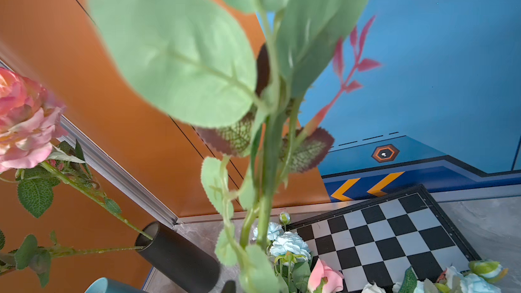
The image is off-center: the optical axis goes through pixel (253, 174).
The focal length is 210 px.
Question: In millimeters, how far is the pink rose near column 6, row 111 from the fingertips along x, y and z, given camera axes x right, y down, z forward? Positive values mean it lies in that axis's positive direction from the fingertips.
Answer: (-175, -89, 57)

Question: vector from the fingertips to the black vase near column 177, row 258, camera axes (x right, y down, z forward), in millimeters?
Answer: (-160, 131, 374)

